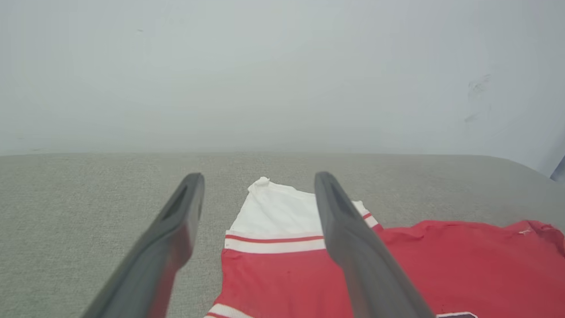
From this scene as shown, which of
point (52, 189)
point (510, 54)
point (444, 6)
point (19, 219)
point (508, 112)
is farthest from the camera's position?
point (508, 112)

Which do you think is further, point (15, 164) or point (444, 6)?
point (444, 6)

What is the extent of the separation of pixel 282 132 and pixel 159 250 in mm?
626

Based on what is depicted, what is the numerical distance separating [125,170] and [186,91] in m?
0.262

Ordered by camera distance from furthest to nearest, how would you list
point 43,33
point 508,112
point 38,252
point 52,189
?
point 508,112
point 43,33
point 52,189
point 38,252

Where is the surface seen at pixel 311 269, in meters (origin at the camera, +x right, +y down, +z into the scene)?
(0.027, 0.103, 0.266)

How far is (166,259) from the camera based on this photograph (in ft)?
0.234

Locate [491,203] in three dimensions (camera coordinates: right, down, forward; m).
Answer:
(0.312, 0.066, 0.425)

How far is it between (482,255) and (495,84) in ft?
2.149

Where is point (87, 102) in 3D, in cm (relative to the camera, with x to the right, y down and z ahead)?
(-40.1, -11.6, 55.8)

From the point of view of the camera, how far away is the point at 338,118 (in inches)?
27.94

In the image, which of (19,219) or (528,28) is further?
(528,28)

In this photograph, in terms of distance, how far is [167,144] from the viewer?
0.637 meters

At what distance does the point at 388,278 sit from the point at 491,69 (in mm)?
893

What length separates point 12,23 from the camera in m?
0.462

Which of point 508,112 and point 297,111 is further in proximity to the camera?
point 508,112

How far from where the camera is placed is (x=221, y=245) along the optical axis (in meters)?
0.280

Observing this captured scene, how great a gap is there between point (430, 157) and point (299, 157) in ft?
0.872

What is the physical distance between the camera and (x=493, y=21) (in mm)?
674

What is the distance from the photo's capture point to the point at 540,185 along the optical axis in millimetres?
511

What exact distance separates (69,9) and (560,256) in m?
0.816

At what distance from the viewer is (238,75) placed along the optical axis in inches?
23.64

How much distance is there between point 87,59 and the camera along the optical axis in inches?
20.48
